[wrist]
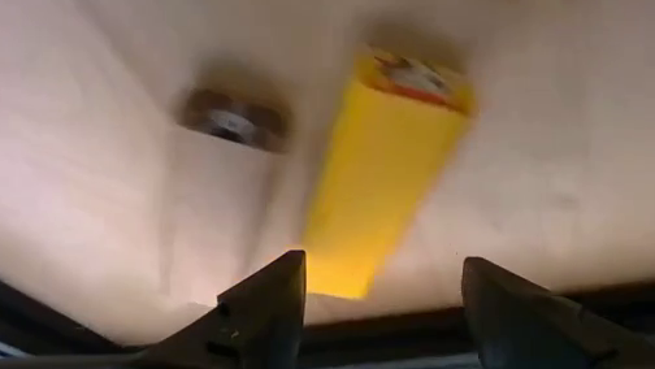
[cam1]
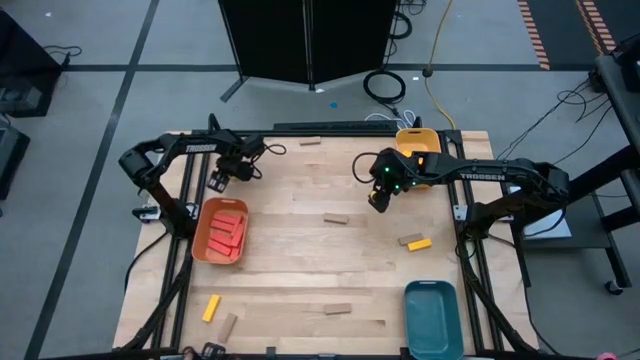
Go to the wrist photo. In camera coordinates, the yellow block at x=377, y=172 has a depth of nine centimetres.
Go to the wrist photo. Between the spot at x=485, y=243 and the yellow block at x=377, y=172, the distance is five centimetres.
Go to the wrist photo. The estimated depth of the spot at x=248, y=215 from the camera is thirteen centimetres.
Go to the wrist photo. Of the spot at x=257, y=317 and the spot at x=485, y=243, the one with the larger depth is the spot at x=485, y=243.
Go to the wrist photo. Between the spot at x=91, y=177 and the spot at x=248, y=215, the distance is four centimetres.
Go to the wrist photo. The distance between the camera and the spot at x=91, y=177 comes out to twelve centimetres.
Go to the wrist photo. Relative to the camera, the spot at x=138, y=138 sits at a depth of eleven centimetres.
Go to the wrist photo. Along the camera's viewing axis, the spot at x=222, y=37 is nine centimetres out.
